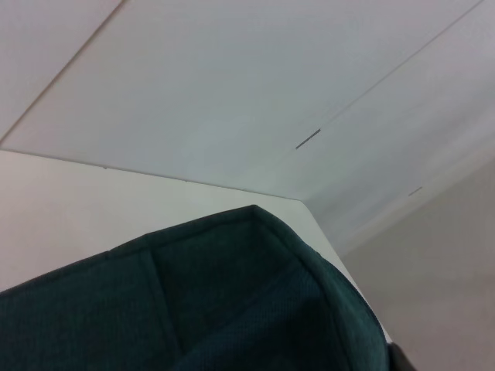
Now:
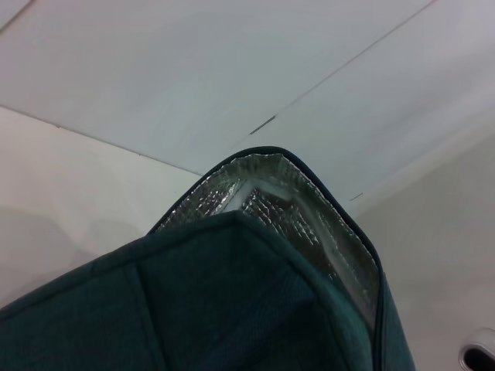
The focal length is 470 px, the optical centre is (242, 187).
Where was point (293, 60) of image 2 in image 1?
[334, 77]
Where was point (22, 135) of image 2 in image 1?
[71, 183]
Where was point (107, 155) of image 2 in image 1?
[154, 187]
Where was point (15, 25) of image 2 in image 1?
[55, 87]
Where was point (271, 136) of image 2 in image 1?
[317, 148]
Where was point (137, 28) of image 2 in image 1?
[171, 73]
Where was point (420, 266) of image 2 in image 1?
[488, 258]
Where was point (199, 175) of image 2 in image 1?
[246, 191]
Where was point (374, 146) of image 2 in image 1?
[430, 142]
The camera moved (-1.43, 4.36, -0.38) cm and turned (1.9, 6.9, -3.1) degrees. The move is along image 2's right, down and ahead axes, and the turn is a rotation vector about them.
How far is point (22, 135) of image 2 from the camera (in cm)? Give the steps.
Same point in image 1: (71, 183)
Lens distortion: small
Without the rotation = (71, 183) rotated by (-1.9, -6.9, 3.1) degrees = (4, 187)
Parallax in y = 187 - 135 = 52 px
Pixels from centre = 187 - 187 = 0 px
Depth = (focal length * move down - pixels from centre * move ahead) / parallax = (470 * 4.36 - 0 * (-0.38)) / 52 = (2049.2 - 0) / 52 = 2049.2 / 52 = 39.4 cm
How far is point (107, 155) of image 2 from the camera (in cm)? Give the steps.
Same point in image 1: (154, 187)
Lens distortion: small
Without the rotation = (154, 187) rotated by (-1.9, -6.9, 3.1) degrees = (93, 196)
Parallax in y = 196 - 155 = 41 px
Pixels from centre = 196 - 187 = 9 px
Depth = (focal length * move down - pixels from centre * move ahead) / parallax = (470 * 4.36 - 9 * (-0.38)) / 41 = (2049.2 - (-3.42)) / 41 = 2052.62 / 41 = 50.1 cm
